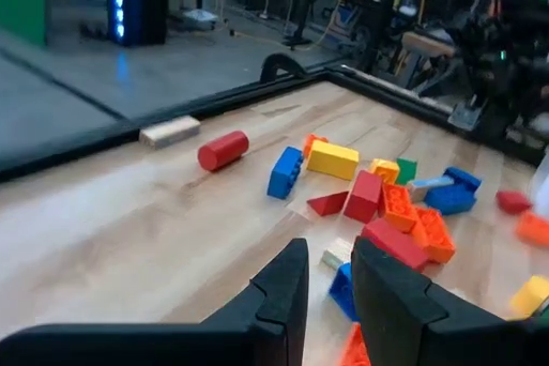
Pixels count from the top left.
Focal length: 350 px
Prompt: If a left-to-right scan line sweeps across the photo, does it pass the gripper before or after the orange brick at [538, 230]?
Response: Before

Prompt: To move the view from the orange brick at [538, 230] over to the blue brick at [288, 165], should the frame pan left or right?
Response: Left

Prompt: From the camera's view, if the gripper moved a little leftward, would the space between it and the red block at [364, 197] get smaller or larger?
Response: Larger

Prompt: After mirroring the image top-to-bottom, on which side of the gripper, right or left, would the red block at [364, 197] sit?
Response: Right

